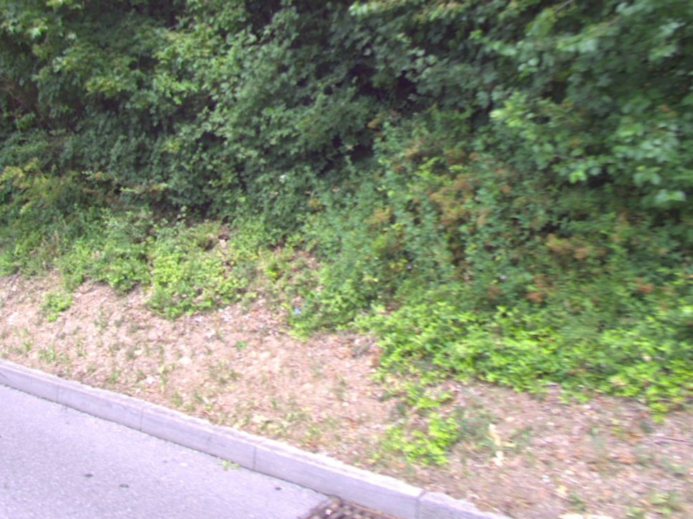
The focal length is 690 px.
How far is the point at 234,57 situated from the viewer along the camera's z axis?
5.70m

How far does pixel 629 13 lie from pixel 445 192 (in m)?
1.41

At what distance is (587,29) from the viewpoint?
4152mm

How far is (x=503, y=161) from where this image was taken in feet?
15.4

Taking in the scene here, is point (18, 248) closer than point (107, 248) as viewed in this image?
No

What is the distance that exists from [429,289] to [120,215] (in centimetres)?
357

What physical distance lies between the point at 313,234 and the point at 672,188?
107 inches

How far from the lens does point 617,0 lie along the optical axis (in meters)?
4.28

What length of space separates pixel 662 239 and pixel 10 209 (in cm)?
740

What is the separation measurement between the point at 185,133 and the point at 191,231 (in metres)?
0.92

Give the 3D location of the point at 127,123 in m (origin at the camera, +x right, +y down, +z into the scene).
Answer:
(-2.22, -1.34, 6.75)

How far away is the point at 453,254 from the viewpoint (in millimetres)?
4475

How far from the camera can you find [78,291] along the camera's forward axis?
20.8 ft

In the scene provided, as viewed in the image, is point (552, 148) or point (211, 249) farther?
point (211, 249)

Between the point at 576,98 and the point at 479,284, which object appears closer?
the point at 479,284

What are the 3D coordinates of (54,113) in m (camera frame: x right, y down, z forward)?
(-3.15, -1.53, 7.02)

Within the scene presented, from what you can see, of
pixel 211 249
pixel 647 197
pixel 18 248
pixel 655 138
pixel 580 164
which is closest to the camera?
pixel 655 138

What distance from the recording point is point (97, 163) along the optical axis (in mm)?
6949

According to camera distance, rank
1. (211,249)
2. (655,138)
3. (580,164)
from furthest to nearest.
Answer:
(211,249) > (580,164) > (655,138)

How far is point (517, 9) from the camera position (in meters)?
4.21

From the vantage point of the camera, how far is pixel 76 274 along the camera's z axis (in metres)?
6.59

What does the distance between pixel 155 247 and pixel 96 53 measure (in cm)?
180

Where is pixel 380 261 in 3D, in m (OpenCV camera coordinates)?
(0.21, 0.01, 4.73)
